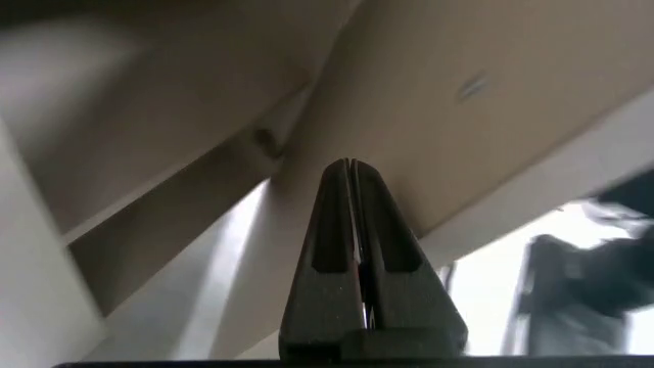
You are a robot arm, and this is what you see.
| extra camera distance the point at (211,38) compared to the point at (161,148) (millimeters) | 107 |
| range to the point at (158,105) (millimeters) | 333 |
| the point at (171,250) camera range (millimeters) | 511 |
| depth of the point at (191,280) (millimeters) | 646 |
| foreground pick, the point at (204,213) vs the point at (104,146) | point at (104,146) |
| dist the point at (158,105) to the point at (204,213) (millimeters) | 269 |
